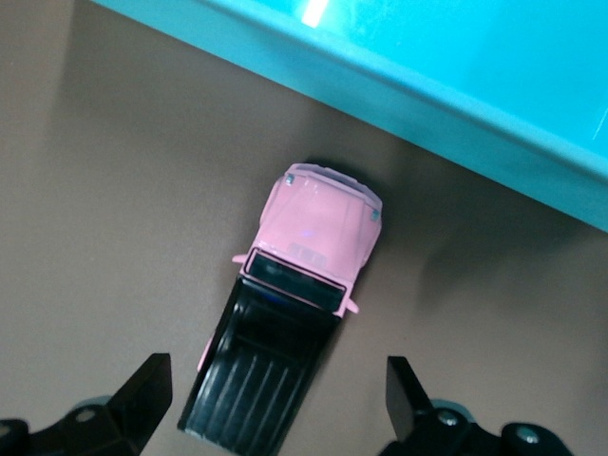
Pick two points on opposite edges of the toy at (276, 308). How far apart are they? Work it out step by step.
Real size ≈ 4.4 cm
Endpoints: (231, 294), (335, 328)
Size in pixels = √((335 − 231)² + (328 − 294)²) = 109 px
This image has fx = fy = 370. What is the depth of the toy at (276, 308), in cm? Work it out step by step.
Depth = focal length × real size ÷ size in pixels = 370 × 4.4 ÷ 109 = 14.9 cm
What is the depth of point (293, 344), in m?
0.147
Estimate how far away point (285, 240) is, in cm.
14.7
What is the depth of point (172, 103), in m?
0.168
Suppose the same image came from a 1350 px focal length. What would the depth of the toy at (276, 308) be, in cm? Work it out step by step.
Depth = focal length × real size ÷ size in pixels = 1350 × 4.4 ÷ 109 = 54.5 cm
